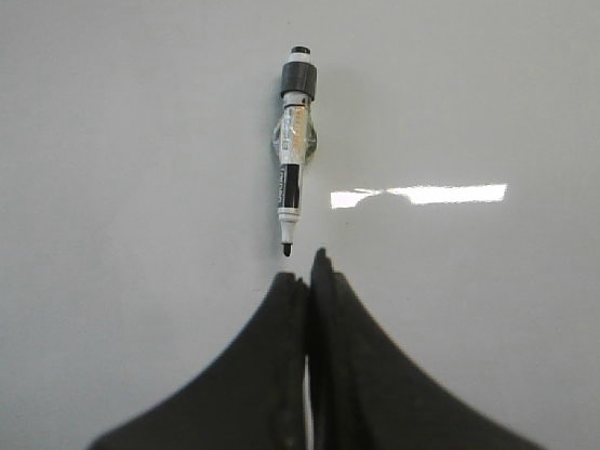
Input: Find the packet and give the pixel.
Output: Not visible.
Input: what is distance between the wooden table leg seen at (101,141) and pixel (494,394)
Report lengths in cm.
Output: No wooden table leg in view.
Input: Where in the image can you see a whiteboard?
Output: (528,74)
